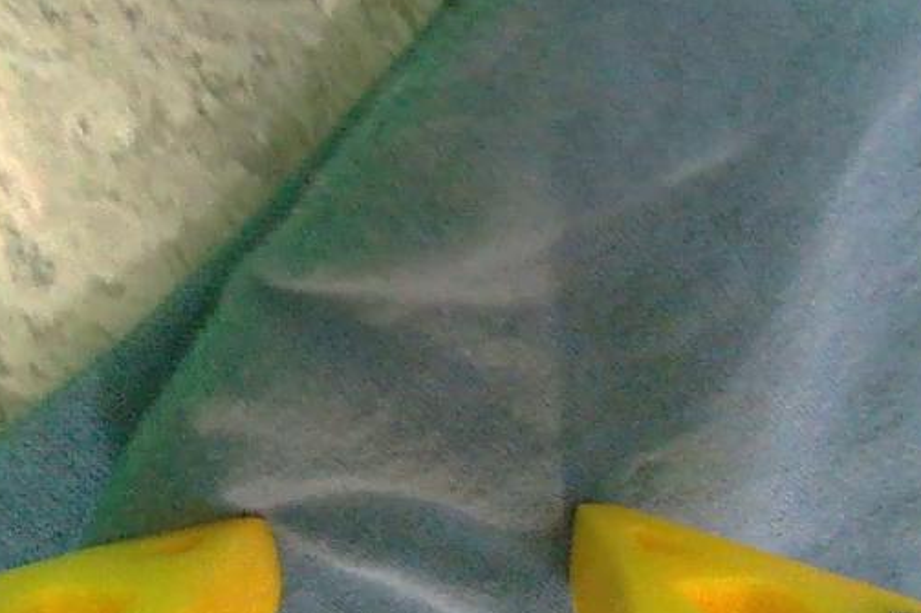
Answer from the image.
To point the jaws dead-on at the wrinkled teal-blue t-shirt at pixel (683,202), how much should they move horizontally and vertically in the gripper frame? No need to be exact. Tell me briefly. Roughly 4cm to the right and 4cm up.
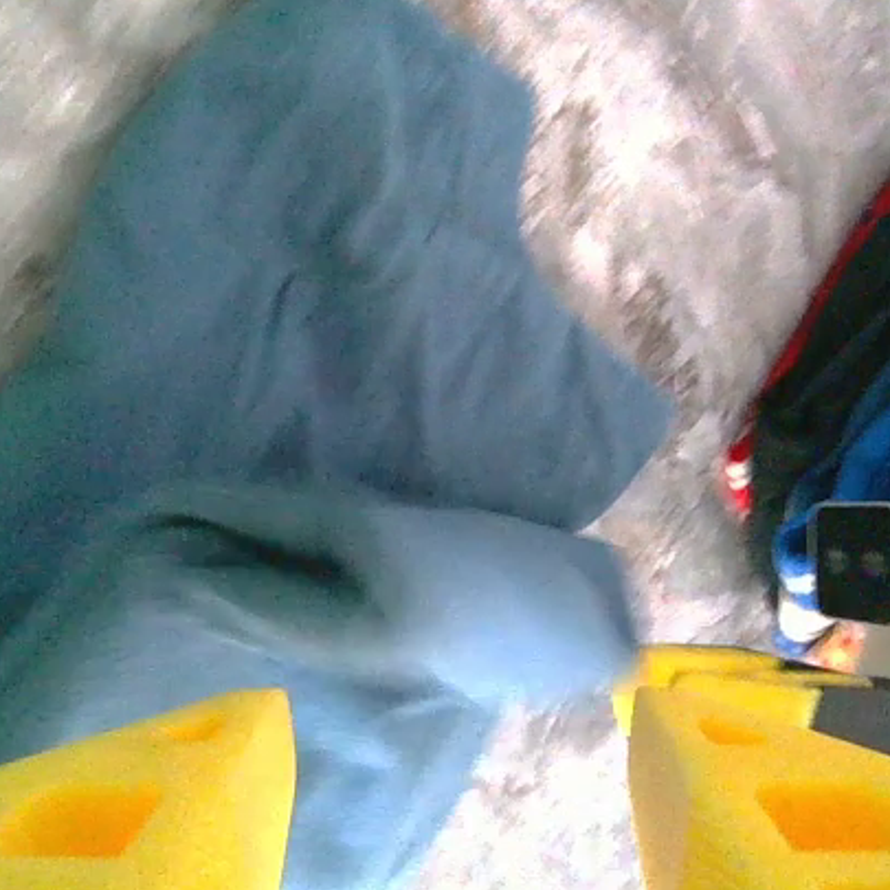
To point the jaws dead-on at the teal shirt at pixel (306,324), how much should they move horizontally and vertically in the gripper frame? No need to be exact. Tell me briefly. Roughly 4cm to the left and 0cm up.
